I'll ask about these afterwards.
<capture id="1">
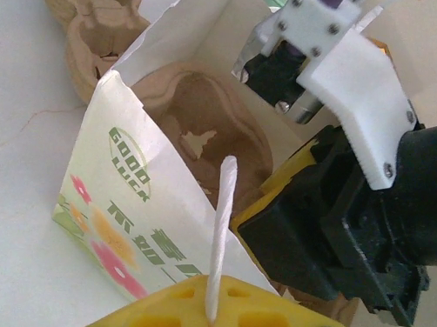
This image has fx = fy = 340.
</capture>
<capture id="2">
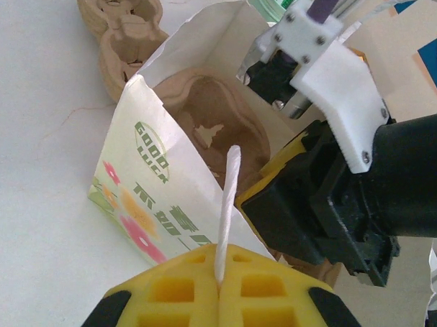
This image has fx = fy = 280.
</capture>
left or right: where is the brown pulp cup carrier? Left.
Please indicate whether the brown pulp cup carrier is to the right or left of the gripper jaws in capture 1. Left.
